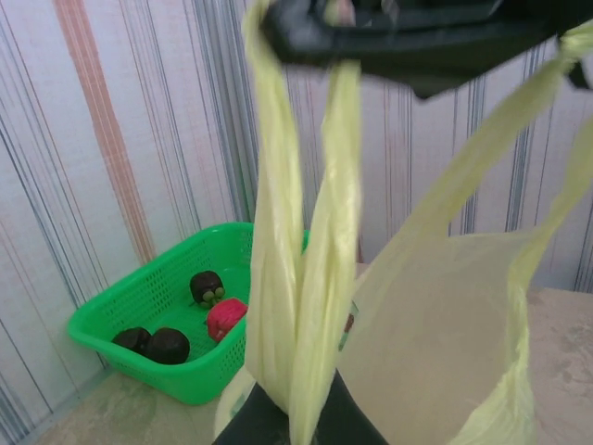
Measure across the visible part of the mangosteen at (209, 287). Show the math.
True span ≈ 5.7 cm
Edges: (192, 296), (221, 282)
Span in pixels = √((221 - 192)² + (296 - 282)²) = 32 px
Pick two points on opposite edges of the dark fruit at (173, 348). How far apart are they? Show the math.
True span ≈ 5.7 cm
Edges: (149, 340), (188, 353)
Span in pixels = √((188 - 149)² + (353 - 340)²) = 41 px
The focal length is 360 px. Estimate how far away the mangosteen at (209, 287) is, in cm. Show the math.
Depth = focal length · true span / span in pixels = 360 · 5.7 / 32 = 64.1 cm
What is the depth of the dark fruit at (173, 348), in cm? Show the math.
Depth = focal length · true span / span in pixels = 360 · 5.7 / 41 = 50.0 cm
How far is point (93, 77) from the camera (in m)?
0.528
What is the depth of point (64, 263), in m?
0.512
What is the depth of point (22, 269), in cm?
46.4
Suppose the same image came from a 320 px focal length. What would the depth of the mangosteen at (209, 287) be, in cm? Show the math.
Depth = focal length · true span / span in pixels = 320 · 5.7 / 32 = 57.0 cm
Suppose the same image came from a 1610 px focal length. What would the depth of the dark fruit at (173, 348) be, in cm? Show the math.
Depth = focal length · true span / span in pixels = 1610 · 5.7 / 41 = 223.8 cm
